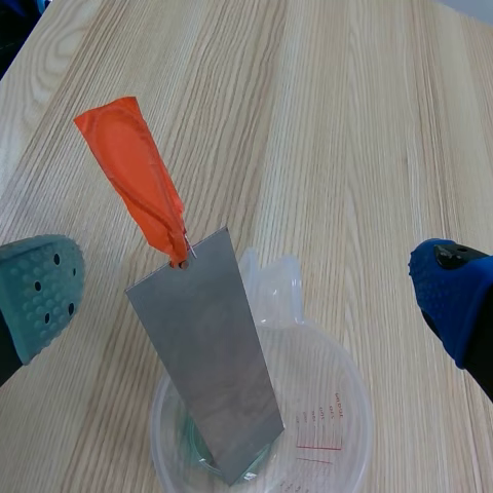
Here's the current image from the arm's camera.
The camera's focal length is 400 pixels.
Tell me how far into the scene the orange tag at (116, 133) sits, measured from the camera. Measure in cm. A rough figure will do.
12cm
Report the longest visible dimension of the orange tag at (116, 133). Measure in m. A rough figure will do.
0.06m
